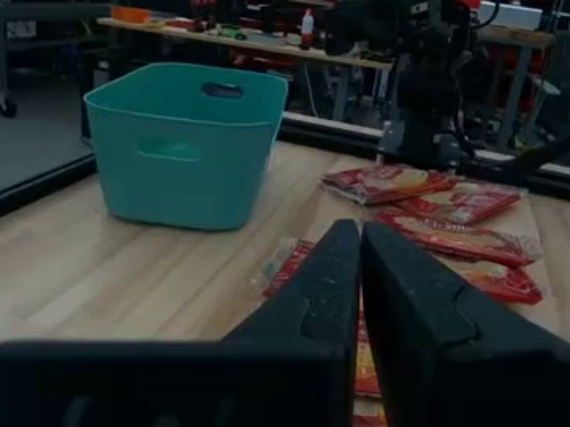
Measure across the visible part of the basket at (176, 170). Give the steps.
True size ≈ 17.1 cm
Edge pixels: (93, 134), (269, 156)
Size in pixels = √((269 − 93)² + (156 − 134)²) = 177 px
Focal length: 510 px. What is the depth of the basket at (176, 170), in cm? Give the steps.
Distance from the camera = focal length × true size / size in pixels = 510 × 17.1 / 177 = 49.3 cm
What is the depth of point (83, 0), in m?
3.911
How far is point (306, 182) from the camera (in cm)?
66.9
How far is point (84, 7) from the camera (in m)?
3.625
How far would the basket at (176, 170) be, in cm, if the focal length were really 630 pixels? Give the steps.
Distance from the camera = focal length × true size / size in pixels = 630 × 17.1 / 177 = 60.9 cm
